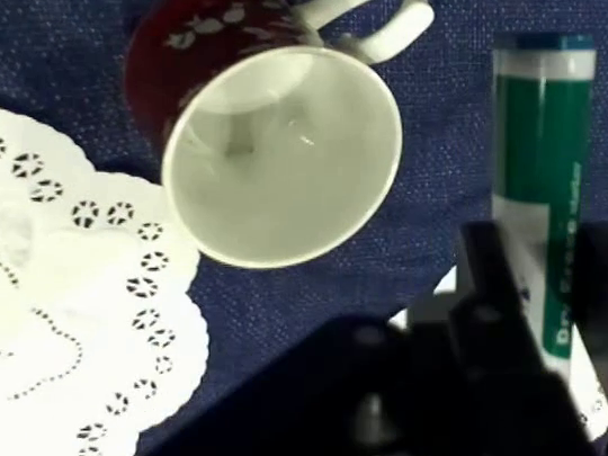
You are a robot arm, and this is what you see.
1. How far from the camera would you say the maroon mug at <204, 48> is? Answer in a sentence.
The scene depth at the maroon mug at <204, 48> is 12.4 inches.
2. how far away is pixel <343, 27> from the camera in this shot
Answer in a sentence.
In this image, the depth of pixel <343, 27> is roughly 15.6 inches.
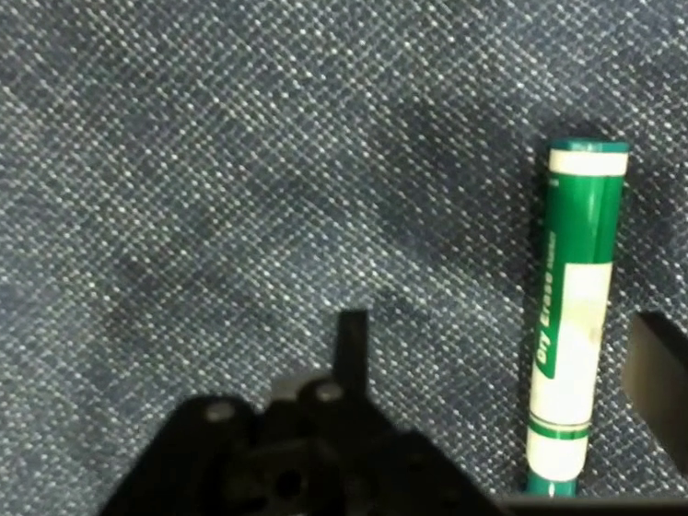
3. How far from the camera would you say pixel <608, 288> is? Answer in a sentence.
The scene depth at pixel <608, 288> is 7.6 inches.
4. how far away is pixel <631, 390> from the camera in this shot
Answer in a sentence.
In this image, the depth of pixel <631, 390> is roughly 6.3 inches.
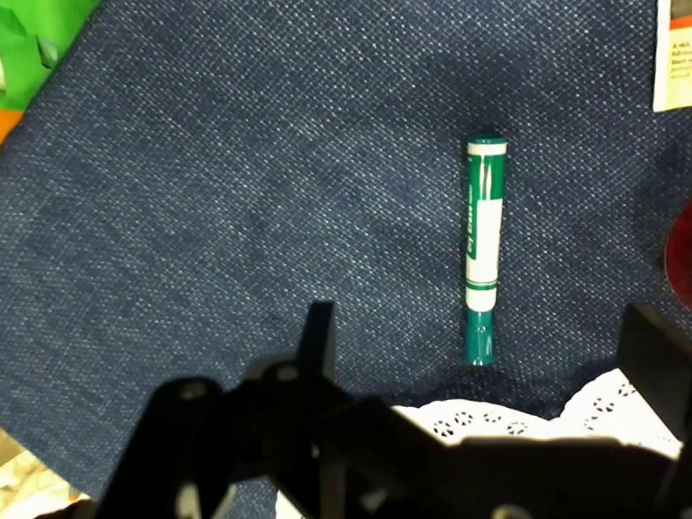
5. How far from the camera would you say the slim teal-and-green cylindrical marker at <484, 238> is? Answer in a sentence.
The scene depth at the slim teal-and-green cylindrical marker at <484, 238> is 11.0 inches.
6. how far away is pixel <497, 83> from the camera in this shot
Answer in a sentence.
In this image, the depth of pixel <497, 83> is roughly 10.4 inches.
